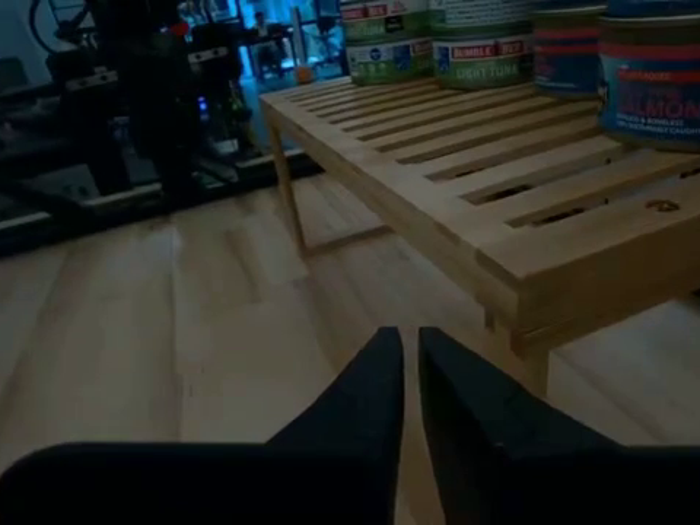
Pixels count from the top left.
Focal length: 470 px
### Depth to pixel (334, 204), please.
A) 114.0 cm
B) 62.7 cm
B

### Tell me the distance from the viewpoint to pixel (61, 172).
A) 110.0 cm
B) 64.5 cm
A

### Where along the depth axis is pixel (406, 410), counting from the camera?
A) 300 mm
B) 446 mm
A

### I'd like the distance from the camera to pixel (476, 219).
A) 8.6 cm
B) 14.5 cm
B

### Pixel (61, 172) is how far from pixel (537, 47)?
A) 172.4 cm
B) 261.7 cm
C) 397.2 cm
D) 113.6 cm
D

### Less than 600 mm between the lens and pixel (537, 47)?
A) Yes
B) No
A

